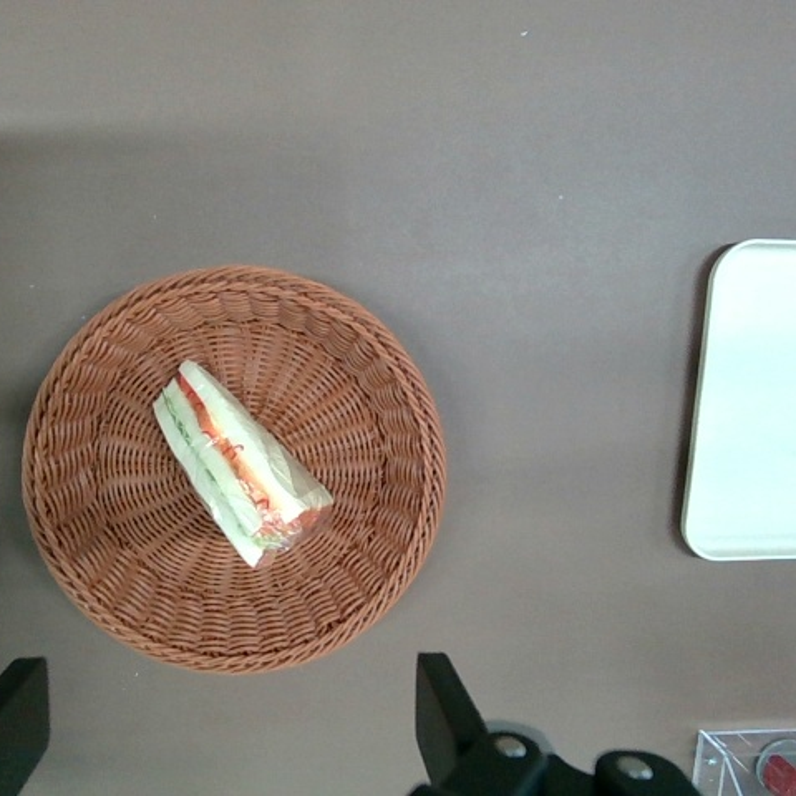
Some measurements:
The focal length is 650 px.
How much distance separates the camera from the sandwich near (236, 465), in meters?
0.402 m

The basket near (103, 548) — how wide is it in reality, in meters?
0.291 m

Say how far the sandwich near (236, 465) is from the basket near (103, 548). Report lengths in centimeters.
15.3 cm

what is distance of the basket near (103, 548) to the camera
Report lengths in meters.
0.481 m

